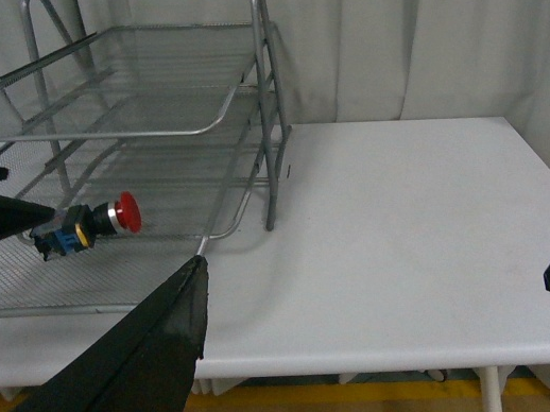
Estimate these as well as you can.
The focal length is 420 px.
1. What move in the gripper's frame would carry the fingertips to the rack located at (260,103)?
9.1 centimeters to the left, 12.1 centimeters down and 39.3 centimeters forward
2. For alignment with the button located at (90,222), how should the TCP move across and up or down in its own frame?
20.8 centimeters to the left and 14.9 centimeters down
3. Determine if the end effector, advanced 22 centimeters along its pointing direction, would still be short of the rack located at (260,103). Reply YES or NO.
YES
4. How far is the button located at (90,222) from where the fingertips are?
32.6 centimeters
